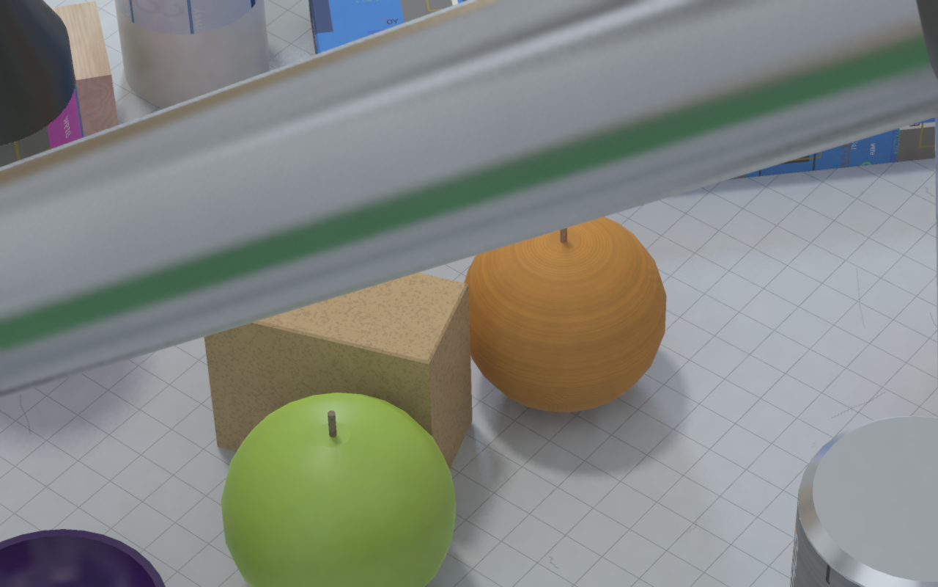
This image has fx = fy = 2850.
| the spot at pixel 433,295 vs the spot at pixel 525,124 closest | The spot at pixel 525,124 |
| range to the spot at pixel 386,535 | 91.6cm |
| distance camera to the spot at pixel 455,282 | 97.8cm |
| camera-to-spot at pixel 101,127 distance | 111.3cm |
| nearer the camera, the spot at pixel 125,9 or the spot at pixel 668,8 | The spot at pixel 668,8 |
